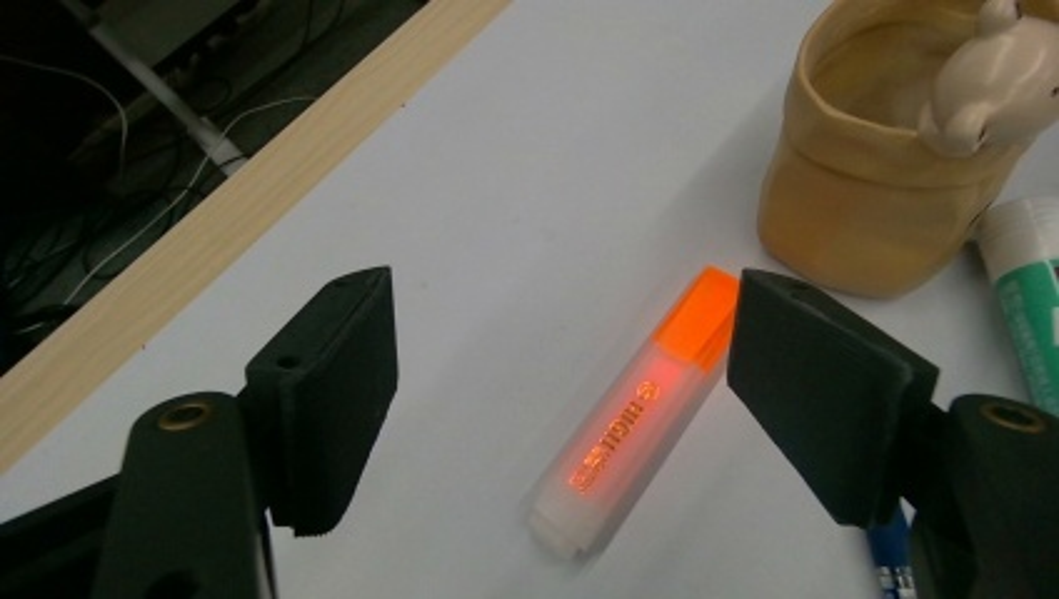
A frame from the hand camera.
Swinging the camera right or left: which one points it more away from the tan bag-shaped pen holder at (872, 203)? Left.
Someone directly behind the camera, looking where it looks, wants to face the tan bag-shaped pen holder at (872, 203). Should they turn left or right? Right.
